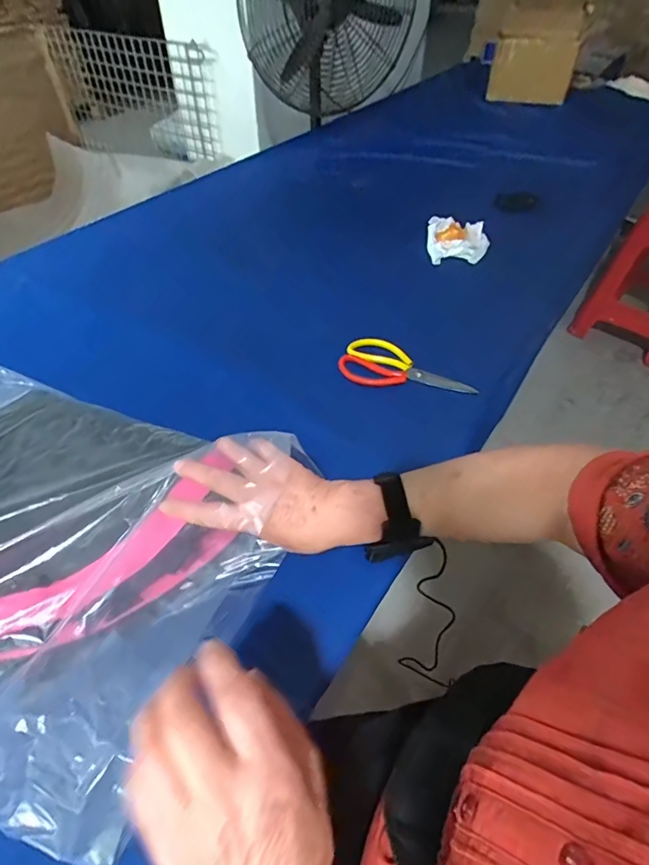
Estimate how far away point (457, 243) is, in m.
0.991
